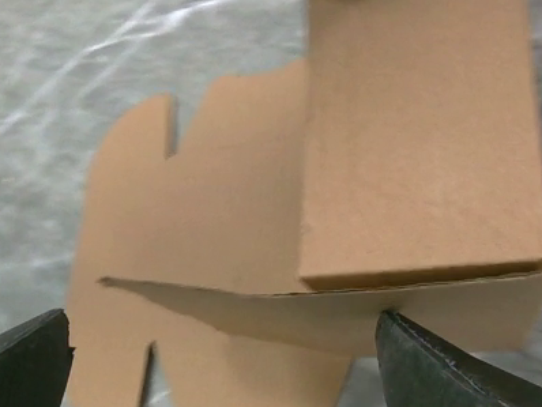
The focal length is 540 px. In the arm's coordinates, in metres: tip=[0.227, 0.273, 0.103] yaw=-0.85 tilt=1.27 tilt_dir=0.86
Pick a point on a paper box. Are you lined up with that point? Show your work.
Paper box: at (353, 183)
Going straight down, the gripper lands at: (319, 371)
Error right in the picture ≈ 0.041 m
Error up in the picture ≈ 0.032 m
Picture right, in the arm's axes = (cos(yaw), sin(yaw)) = (cos(-0.85), sin(-0.85)) = (0.660, -0.751)
Picture up, in the arm's axes = (-sin(yaw), cos(yaw)) = (0.751, 0.660)
Move = error right × picture right + error up × picture up = 0.041 × (0.660, -0.751) + 0.032 × (0.751, 0.660) = (0.051, -0.010) m
New position = tip + move = (0.227, 0.273) + (0.051, -0.010) = (0.278, 0.263) m
Distance to move = √(0.051² + (-0.010)²) = 0.052 m
Lined up (within 0.02 m)? 0.052 ≥ 0.02, so no
